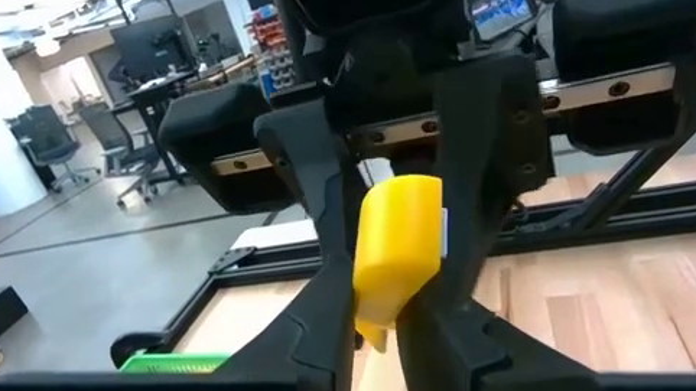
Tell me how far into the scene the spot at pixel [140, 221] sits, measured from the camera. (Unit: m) About 3.574 meters from the camera.
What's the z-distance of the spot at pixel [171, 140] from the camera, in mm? 185 millimeters.
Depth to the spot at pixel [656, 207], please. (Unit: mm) 540 millimeters, roughly.
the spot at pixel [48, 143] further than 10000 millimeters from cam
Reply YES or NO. NO
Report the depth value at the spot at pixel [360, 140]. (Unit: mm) It's 181 millimeters away.
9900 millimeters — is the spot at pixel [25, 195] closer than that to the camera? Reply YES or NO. YES
